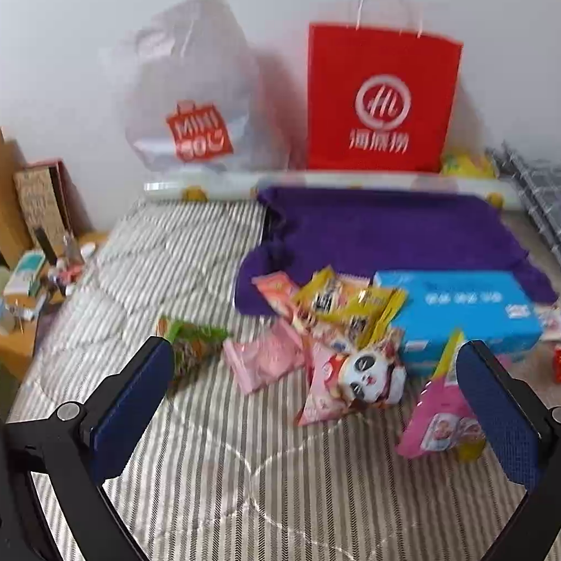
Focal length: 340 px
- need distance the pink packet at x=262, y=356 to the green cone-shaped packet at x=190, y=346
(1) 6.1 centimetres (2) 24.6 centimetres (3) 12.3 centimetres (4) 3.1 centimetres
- (1)
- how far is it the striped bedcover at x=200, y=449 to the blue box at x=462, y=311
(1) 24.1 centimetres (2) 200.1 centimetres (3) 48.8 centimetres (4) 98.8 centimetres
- (1)
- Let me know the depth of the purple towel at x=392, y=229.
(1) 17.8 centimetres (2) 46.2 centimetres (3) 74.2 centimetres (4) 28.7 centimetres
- (2)
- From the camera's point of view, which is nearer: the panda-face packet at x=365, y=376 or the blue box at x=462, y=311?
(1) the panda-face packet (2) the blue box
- (1)
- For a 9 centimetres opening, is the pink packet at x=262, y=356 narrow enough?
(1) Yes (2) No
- (1)
